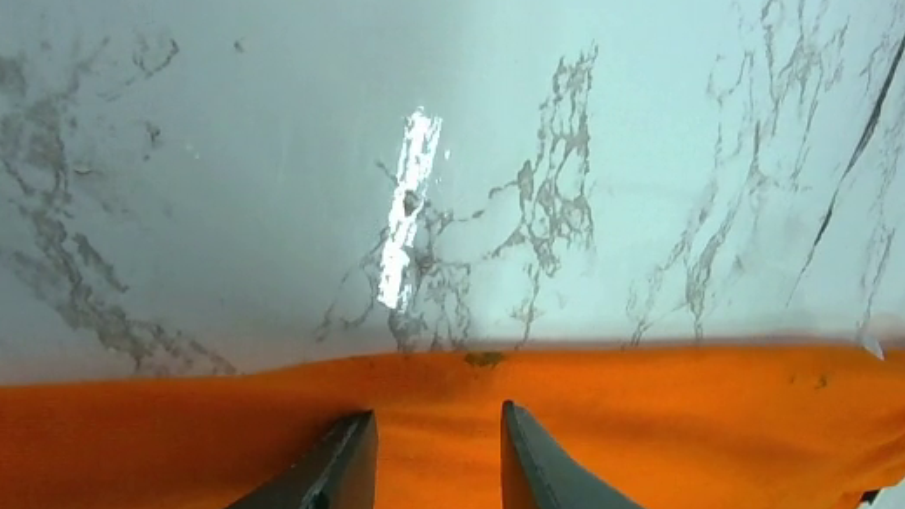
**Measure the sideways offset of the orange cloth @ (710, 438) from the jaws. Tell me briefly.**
From here, 0.103 m to the right.

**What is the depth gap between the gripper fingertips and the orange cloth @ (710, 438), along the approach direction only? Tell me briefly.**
0.052 m along the approach axis.

